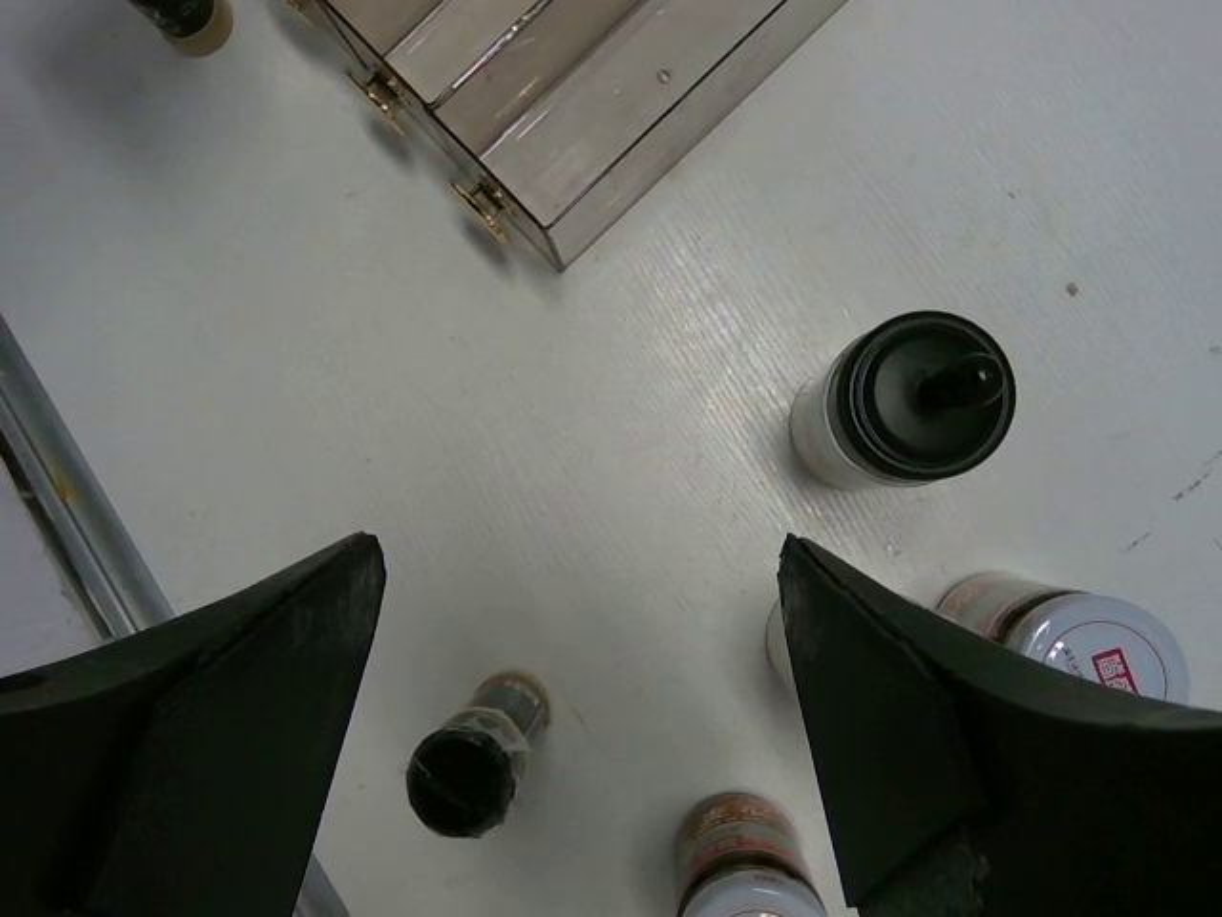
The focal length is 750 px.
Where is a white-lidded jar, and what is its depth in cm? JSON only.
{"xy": [1060, 633], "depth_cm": 27.1}
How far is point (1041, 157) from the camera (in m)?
0.373
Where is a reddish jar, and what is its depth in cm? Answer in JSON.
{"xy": [743, 862], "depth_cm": 29.3}
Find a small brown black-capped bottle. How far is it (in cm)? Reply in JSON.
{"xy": [472, 767], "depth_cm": 27.5}
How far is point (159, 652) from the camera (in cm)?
8.7
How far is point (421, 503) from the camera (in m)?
0.389
